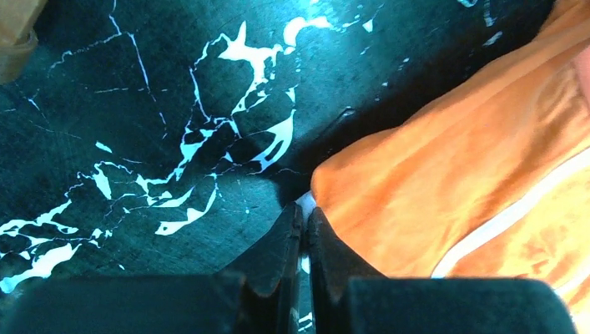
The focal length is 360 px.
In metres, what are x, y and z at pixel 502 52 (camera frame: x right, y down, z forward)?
(0.090, -0.049, 0.151)

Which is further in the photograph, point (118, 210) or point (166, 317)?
point (118, 210)

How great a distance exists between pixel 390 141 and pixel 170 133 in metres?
0.087

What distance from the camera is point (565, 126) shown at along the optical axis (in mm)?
163

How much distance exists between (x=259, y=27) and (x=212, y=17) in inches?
0.64

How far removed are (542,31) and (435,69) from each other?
0.152 ft

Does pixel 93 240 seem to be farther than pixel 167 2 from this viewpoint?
Yes

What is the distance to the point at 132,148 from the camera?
140 mm

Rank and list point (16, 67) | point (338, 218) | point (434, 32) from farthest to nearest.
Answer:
point (338, 218) > point (434, 32) > point (16, 67)

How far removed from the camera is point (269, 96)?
0.461ft

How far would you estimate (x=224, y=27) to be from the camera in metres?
0.125

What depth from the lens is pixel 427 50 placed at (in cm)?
14.4

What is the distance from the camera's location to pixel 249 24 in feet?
0.413

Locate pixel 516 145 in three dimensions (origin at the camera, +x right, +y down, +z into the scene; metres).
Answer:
(0.103, -0.010, 0.163)

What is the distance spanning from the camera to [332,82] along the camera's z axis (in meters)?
0.143

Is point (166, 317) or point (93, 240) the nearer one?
point (166, 317)

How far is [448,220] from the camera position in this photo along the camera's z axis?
0.177 meters

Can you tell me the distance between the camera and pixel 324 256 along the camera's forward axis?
3.53 inches

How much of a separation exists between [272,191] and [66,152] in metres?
0.081

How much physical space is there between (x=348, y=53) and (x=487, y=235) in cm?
12.7

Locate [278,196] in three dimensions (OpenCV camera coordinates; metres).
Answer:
(-0.007, 0.014, 0.165)

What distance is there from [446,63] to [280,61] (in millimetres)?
70

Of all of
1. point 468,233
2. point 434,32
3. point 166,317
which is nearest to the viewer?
point 166,317
